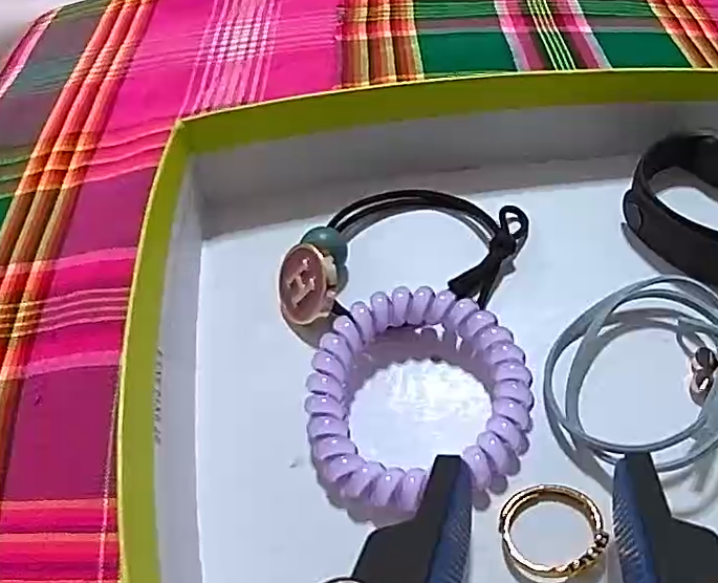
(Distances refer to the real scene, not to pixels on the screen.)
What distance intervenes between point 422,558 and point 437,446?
5.4cm

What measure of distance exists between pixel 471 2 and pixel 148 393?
22.1 cm

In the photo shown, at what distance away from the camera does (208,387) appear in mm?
159

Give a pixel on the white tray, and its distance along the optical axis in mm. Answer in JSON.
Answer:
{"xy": [214, 510], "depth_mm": 139}

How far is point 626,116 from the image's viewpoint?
18.5 cm

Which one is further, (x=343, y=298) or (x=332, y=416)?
(x=343, y=298)

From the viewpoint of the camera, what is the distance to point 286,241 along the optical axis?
185mm

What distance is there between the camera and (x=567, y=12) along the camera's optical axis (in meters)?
0.26

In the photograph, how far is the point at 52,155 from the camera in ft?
0.74

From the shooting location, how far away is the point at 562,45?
0.24 m

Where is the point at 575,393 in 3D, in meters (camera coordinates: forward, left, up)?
(0.144, -0.050, -0.024)

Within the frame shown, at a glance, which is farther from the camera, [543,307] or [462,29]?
[462,29]

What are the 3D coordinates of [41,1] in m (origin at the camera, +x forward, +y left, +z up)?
(0.404, 0.250, 0.207)

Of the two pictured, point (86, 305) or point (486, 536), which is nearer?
point (486, 536)

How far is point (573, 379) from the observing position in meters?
0.15

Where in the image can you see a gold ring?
(555, 533)

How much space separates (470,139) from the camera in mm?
187

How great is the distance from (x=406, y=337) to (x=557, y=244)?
0.173 feet

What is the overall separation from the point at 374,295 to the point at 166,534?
0.07 metres
